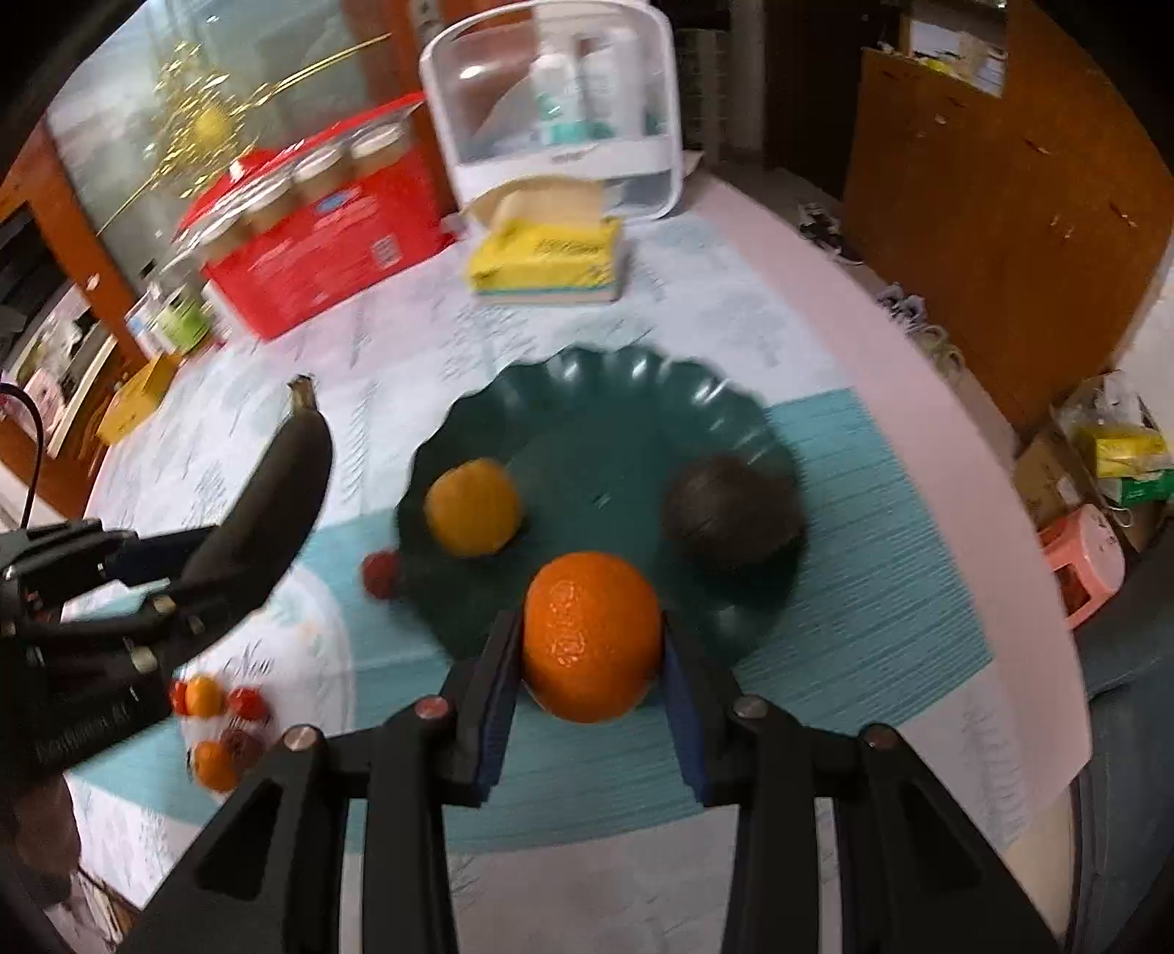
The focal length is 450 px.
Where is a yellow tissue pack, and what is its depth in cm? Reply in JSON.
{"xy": [550, 257], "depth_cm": 34.0}
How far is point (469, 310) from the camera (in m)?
0.397
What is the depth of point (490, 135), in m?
0.365
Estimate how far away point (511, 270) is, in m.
0.352
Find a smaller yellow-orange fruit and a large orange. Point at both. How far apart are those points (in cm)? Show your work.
Smaller yellow-orange fruit: pixel (472, 508), depth ~ 22.7 cm
Large orange: pixel (592, 635), depth ~ 9.9 cm
Difference across the image ~ 6.7 cm
Depth difference = 22.7 - 9.9 = 12.8 cm
Total distance = sqrt(difference across the image**2 + depth difference**2) = sqrt(6.7**2 + 12.8**2) = 14.4 cm
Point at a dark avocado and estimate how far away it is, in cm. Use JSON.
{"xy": [731, 511], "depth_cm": 21.6}
